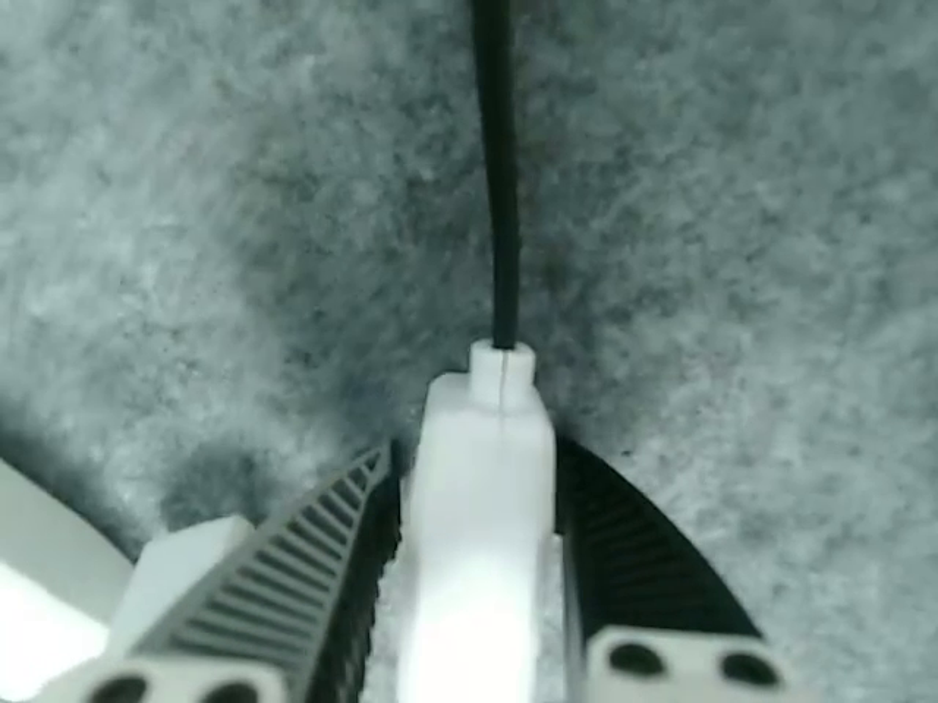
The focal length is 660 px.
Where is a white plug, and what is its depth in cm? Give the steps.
Pixel: (484, 482)
Opposite edges: (408, 519), (555, 527)
Size in pixels = sqrt((555 - 408)^2 + (527 - 519)^2) = 147 px
Physical size ≈ 2.3 cm
Depth = focal length * physical size / size in pixels = 660 * 2.3 / 147 = 10.3 cm
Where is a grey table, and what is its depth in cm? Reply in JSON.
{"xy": [762, 220], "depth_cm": 10.4}
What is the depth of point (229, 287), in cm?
10.3
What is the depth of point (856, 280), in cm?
10.9
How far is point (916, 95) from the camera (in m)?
0.098
